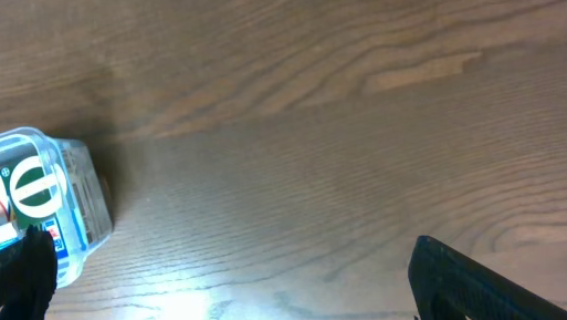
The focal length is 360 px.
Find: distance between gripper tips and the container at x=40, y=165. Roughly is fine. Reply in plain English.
The container is 11 inches away.
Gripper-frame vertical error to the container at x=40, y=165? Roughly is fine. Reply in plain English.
Shift 3 inches down.
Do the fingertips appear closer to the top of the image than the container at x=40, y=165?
No.
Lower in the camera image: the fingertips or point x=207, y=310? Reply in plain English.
In the camera image, point x=207, y=310 appears lower than the fingertips.
